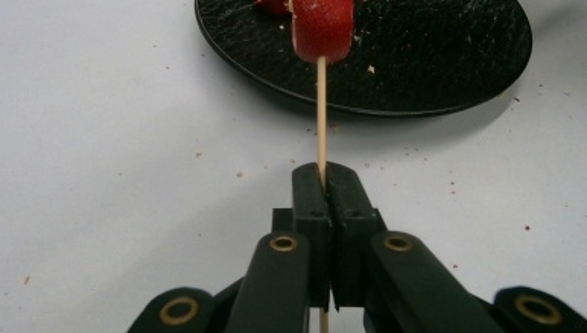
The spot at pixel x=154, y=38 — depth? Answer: Approximately 8.4in.
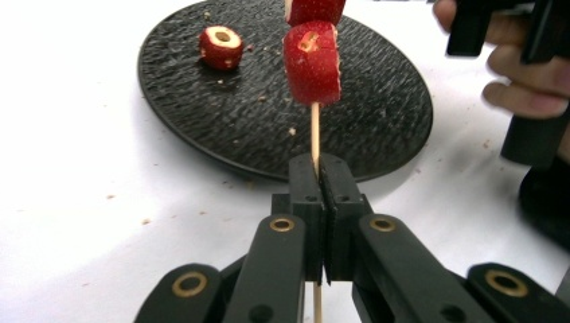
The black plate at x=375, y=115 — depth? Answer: Approximately 8.2in.
